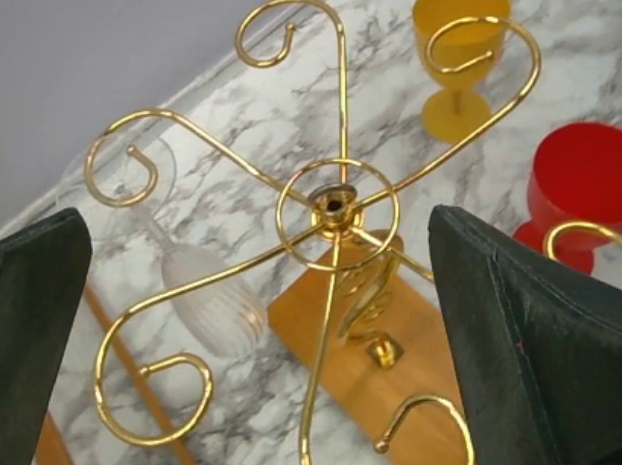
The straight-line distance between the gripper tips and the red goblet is 0.39 metres.
